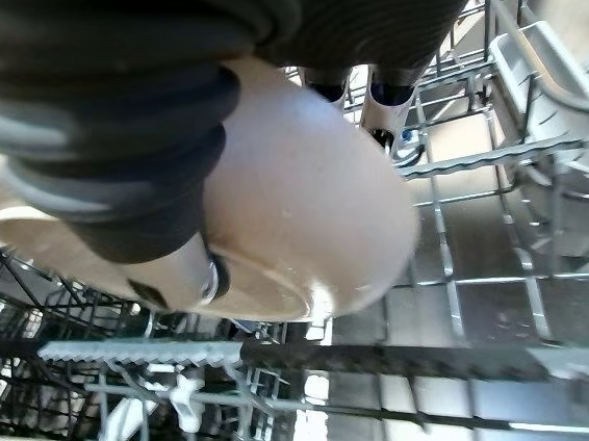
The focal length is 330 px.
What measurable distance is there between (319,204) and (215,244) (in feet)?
0.095

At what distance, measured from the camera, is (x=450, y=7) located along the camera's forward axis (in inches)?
3.10

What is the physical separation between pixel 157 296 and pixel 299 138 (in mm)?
56

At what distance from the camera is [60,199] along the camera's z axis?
0.050 meters

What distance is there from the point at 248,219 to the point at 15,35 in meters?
0.052

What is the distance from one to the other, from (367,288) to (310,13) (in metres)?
0.079

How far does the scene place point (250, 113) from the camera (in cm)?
7.4

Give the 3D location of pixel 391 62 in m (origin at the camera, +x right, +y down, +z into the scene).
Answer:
(0.028, -0.045, 0.098)

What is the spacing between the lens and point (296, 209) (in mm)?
80

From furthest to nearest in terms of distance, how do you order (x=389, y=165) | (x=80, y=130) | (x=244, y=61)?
(x=389, y=165) → (x=244, y=61) → (x=80, y=130)

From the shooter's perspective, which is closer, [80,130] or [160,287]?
[80,130]

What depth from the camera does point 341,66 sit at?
3.56 inches

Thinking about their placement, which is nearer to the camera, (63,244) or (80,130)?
(80,130)

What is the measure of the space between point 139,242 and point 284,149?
38 mm

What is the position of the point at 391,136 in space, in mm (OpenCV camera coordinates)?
(44, -37, 153)

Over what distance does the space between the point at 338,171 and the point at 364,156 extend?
10 millimetres

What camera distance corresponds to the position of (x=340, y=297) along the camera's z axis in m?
0.110

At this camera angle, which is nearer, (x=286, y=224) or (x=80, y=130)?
(x=80, y=130)

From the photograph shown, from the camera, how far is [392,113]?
13.8 cm

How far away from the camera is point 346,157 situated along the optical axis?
84 millimetres

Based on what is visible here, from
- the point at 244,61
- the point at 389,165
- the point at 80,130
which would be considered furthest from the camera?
the point at 389,165

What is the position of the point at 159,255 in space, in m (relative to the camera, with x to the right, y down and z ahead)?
(-0.029, 0.007, 0.069)

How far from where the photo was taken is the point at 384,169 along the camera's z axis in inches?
3.80
